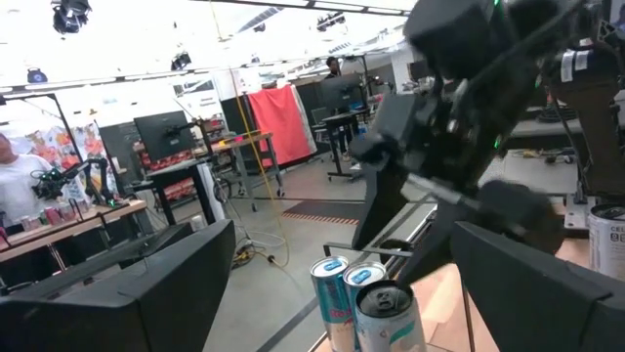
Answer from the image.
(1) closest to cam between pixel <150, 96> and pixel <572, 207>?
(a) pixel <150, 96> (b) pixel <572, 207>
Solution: b
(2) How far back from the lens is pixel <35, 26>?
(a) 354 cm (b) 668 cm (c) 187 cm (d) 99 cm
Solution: a
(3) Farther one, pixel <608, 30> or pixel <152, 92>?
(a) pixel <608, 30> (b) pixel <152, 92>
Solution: b
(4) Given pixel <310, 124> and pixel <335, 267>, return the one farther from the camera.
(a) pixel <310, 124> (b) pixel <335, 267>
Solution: a
